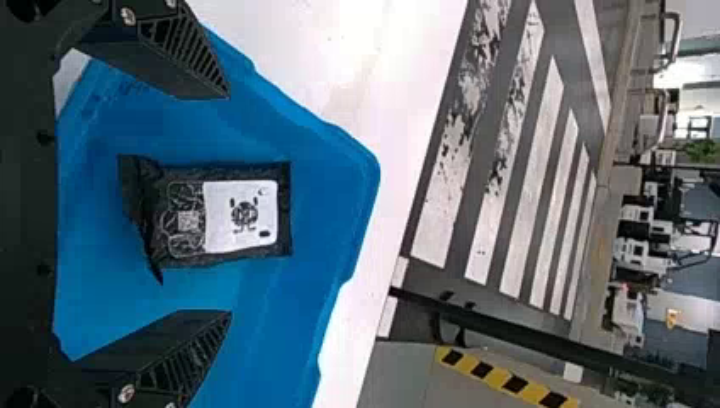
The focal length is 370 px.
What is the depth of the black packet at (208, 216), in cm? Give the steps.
Real size ≈ 12.7 cm
Edges: (129, 218), (288, 215)
Size in the image = √((288 - 129)² + (218 - 215)²) = 159 px
Distance from the camera = focal length · real size / size in the image = 370 · 12.7 / 159 = 29.6 cm
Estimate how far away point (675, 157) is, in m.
7.877
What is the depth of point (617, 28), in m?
5.596
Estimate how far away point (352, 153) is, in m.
0.344
